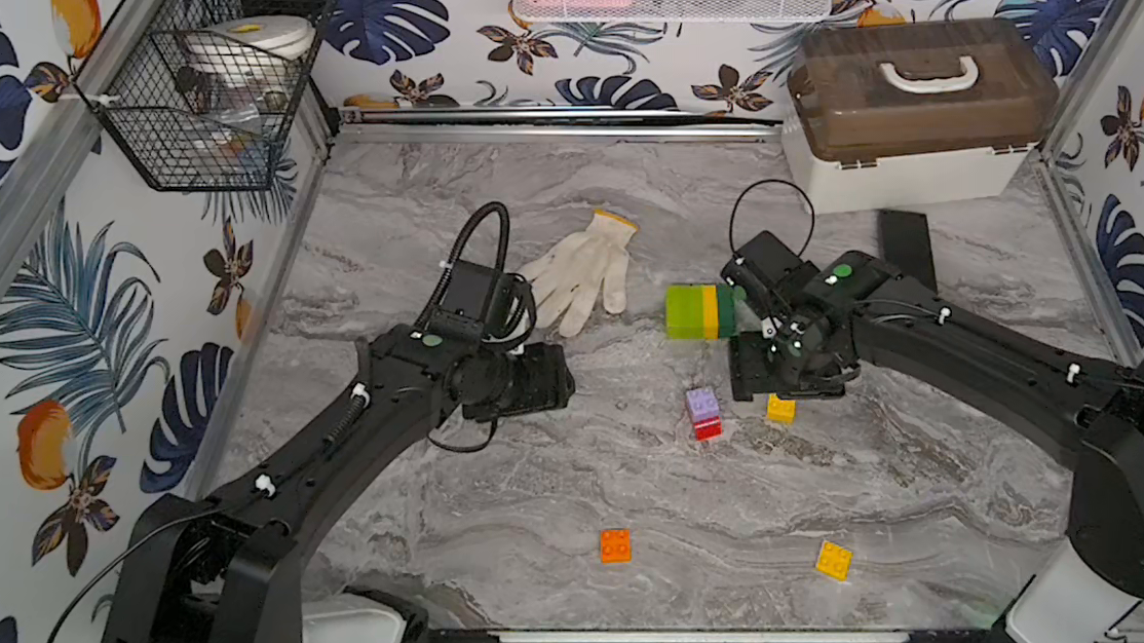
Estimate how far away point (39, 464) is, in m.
0.69
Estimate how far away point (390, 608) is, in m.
0.66
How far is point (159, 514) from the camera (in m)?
0.43
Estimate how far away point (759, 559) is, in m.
0.84
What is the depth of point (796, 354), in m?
0.70
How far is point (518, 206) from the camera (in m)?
1.16
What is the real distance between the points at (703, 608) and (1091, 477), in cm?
47.8
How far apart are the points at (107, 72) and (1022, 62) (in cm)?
113.7
